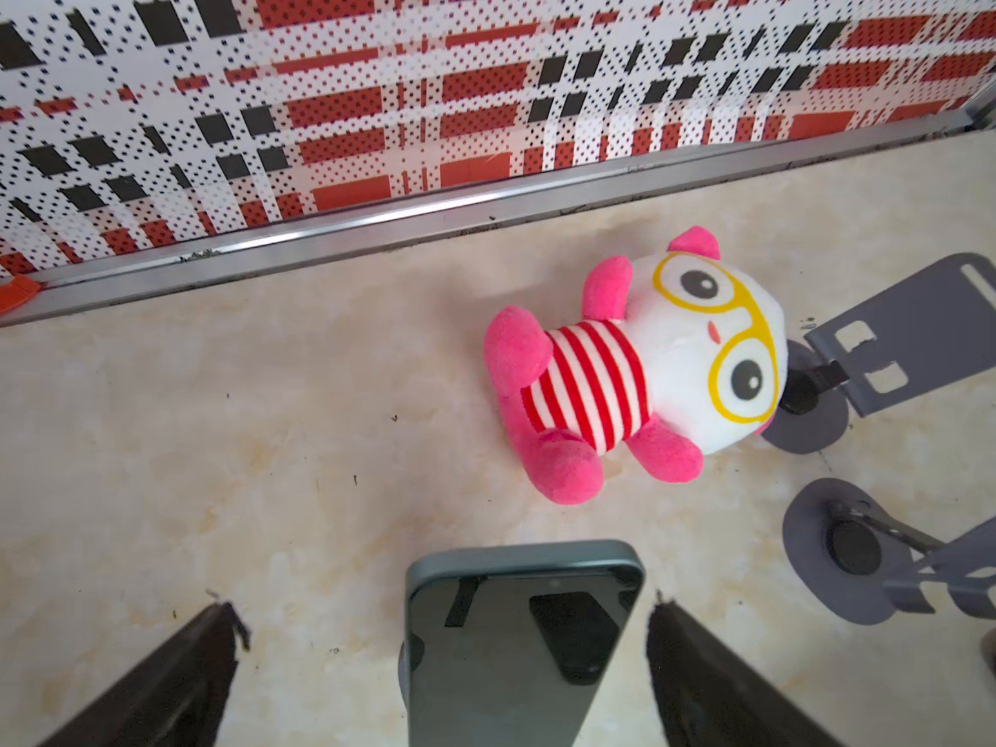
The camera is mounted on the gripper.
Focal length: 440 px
Would the plush toy sit on the right once the photo is rotated through 180 degrees?

No

If I add a logo on one half, which half makes it overlap the plush toy, right or left?

Right

